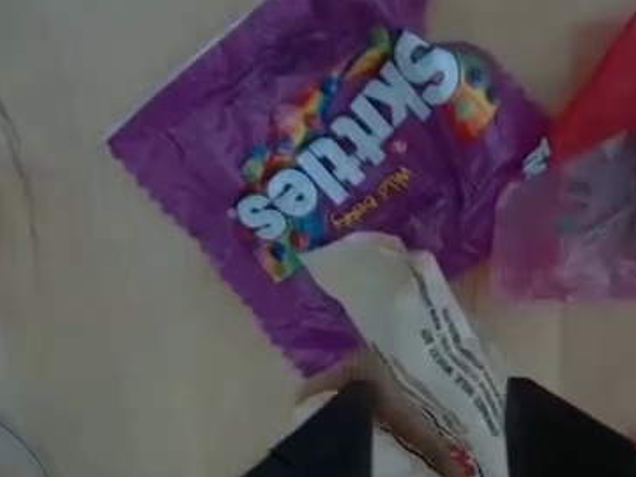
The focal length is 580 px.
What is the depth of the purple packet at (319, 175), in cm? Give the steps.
Actual size ~ 7.3 cm
Edges: (214, 266), (470, 46)
Size in pixels = sqrt((470 - 214)**2 + (266 - 46)**2) = 338 px
Depth = focal length * actual size / size in pixels = 580 * 7.3 / 338 = 12.5 cm
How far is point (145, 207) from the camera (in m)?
0.132
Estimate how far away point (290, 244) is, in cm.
13.0
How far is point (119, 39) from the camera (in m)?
0.122
